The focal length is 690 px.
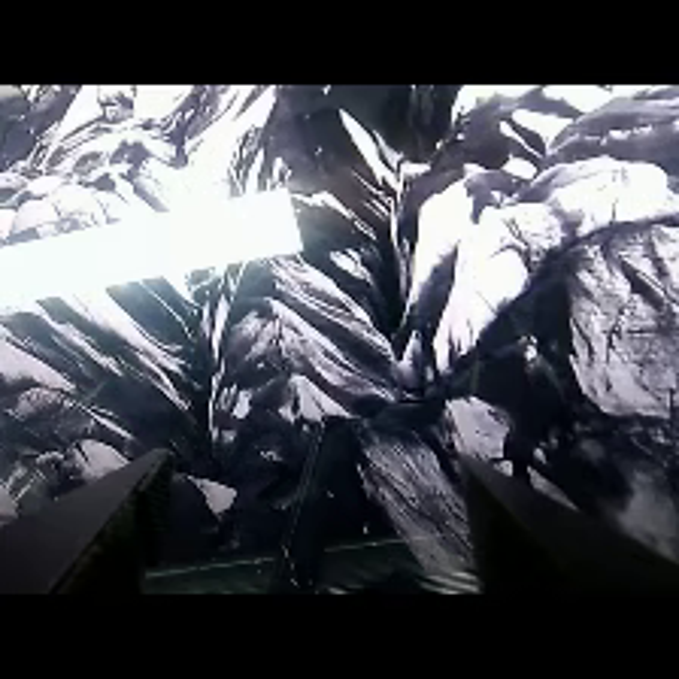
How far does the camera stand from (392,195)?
27.2 centimetres

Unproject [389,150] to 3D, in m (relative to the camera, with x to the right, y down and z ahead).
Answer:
(0.036, -0.087, 0.265)

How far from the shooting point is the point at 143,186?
289mm

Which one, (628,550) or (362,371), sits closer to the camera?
(628,550)

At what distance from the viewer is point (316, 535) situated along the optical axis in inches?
13.76

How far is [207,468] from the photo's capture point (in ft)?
1.124

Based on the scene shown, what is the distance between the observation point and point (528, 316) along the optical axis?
0.283m

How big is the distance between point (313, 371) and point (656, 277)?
14.2 cm

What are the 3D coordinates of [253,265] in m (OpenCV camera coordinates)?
(-0.018, -0.047, 0.295)

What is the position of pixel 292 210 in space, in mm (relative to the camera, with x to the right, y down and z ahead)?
(-1, -68, 282)

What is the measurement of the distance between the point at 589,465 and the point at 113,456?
0.735 feet

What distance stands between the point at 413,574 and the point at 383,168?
19.9cm

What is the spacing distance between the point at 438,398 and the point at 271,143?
0.422 ft

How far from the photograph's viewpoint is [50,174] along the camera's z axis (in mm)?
293

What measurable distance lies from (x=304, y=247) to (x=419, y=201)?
0.164ft

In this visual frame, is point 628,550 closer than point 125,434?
Yes

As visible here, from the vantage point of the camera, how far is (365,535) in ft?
1.130

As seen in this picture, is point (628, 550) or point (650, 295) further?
point (650, 295)

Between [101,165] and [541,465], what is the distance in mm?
230

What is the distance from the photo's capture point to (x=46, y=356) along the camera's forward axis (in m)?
0.328

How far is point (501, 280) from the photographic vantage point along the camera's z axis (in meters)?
0.278
